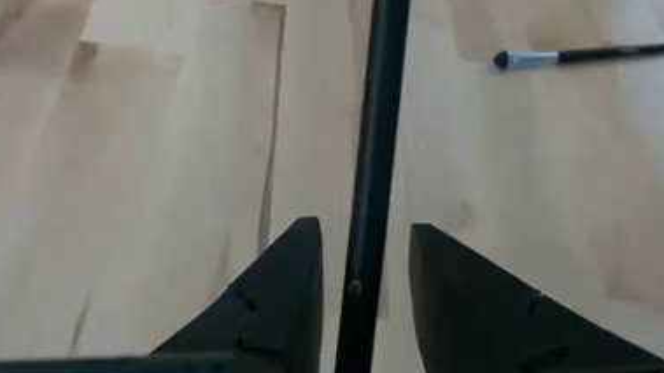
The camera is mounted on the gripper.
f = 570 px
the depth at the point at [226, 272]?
19.4 centimeters.

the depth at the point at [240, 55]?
25.0 centimeters.

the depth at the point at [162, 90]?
22.9 centimeters.

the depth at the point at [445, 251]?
9.1 centimeters.

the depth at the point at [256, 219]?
20.7 centimeters.

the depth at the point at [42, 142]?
20.5 centimeters.

